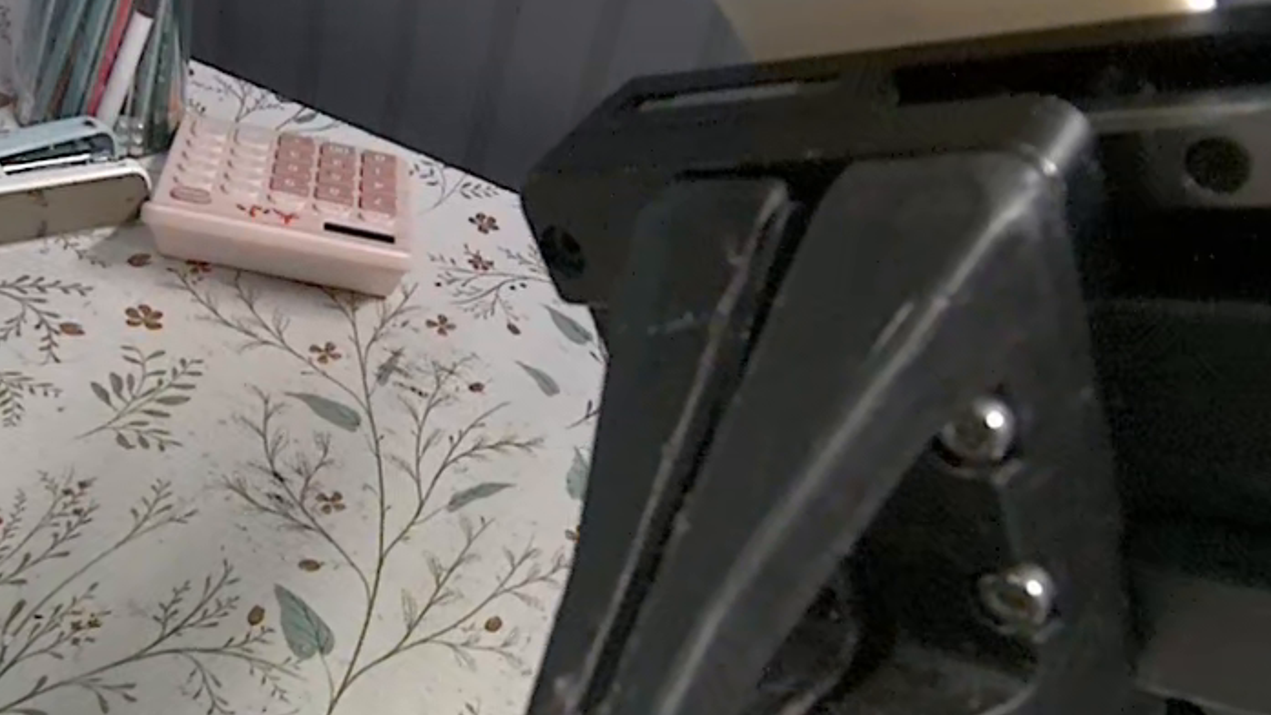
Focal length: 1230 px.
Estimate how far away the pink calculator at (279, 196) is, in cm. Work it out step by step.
Physical size ≈ 11.4 cm
Edges: (163, 173), (404, 221)
Size in the image = √((404 - 163)² + (221 - 173)²) = 246 px
Depth = focal length × physical size / size in the image = 1230 × 11.4 / 246 = 57.0 cm
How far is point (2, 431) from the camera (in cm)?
46.9
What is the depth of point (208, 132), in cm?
61.9
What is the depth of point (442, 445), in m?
0.519
